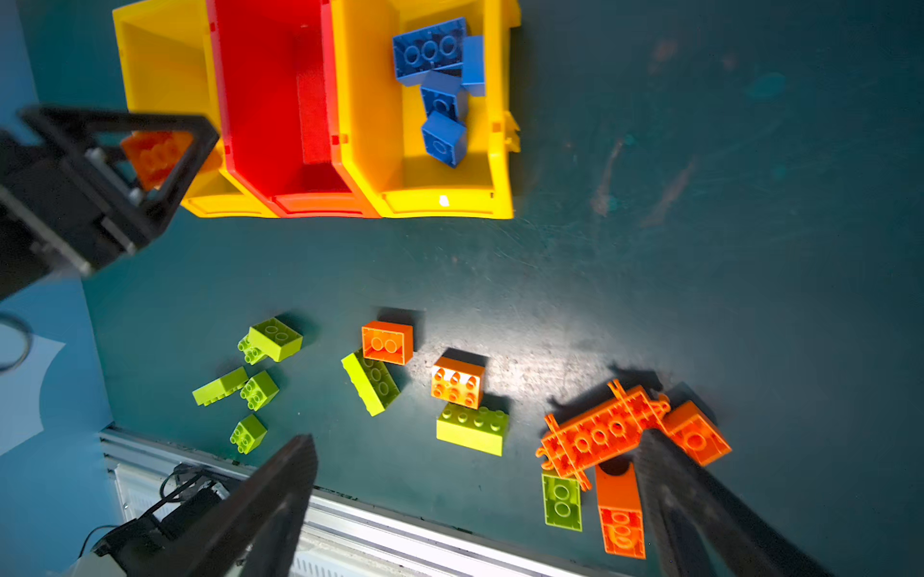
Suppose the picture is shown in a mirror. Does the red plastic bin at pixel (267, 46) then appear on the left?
No.
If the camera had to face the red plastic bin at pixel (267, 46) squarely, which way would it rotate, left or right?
Left.
